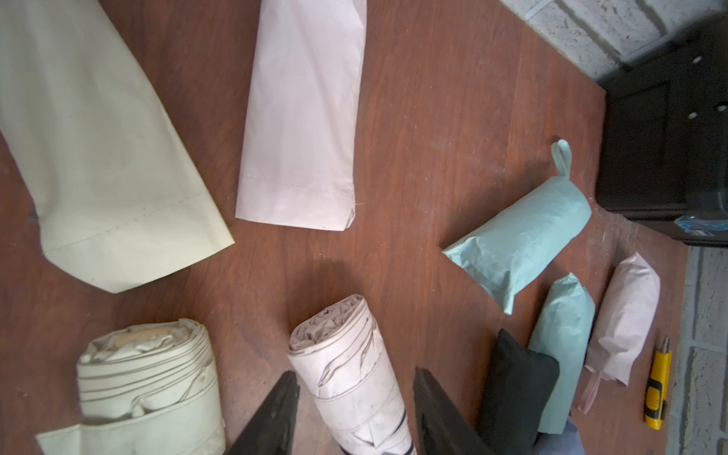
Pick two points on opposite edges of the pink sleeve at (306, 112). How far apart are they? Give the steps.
Real size ≈ 8.2 cm
Opposite edges: (247, 109), (357, 115)
Size in pixels = √((357 - 247)² + (115 - 109)²) = 110 px
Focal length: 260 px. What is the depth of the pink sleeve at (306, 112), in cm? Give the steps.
Distance from the camera = focal length × real size / size in pixels = 260 × 8.2 / 110 = 19.4 cm
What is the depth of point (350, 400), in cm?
17.5
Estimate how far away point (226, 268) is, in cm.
18.2
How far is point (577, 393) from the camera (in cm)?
37.1
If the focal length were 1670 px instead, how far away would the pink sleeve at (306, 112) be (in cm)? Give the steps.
Distance from the camera = focal length × real size / size in pixels = 1670 × 8.2 / 110 = 124.5 cm
